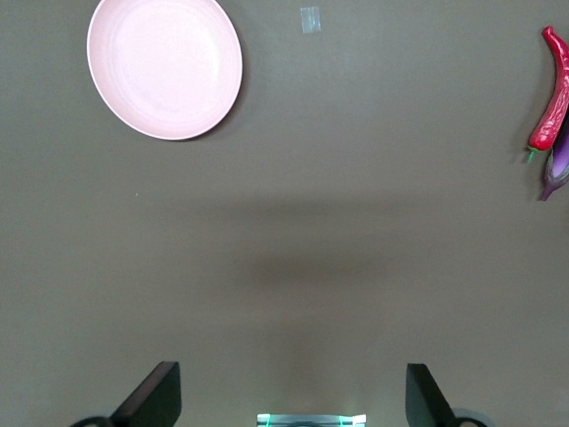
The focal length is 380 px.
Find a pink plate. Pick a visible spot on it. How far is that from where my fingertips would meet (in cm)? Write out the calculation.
Where the fingertips would meet: pixel (294, 371), depth ≈ 16.4 cm
Pink plate: pixel (165, 62), depth ≈ 50.9 cm
Ahead = object depth - fingertip depth = 50.9 - 16.4 = 34.5 cm
Right of the fingertips ≈ -19.6 cm
Down from the fingertips ≈ -28.3 cm
Straight-line distance = sqrt(ahead^2 + right^2 + down^2) = sqrt(34.5^2 + (-19.6)^2 + (-28.3)^2) = 48.7 cm
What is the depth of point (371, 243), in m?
0.592
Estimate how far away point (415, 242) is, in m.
0.592
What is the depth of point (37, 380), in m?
0.665
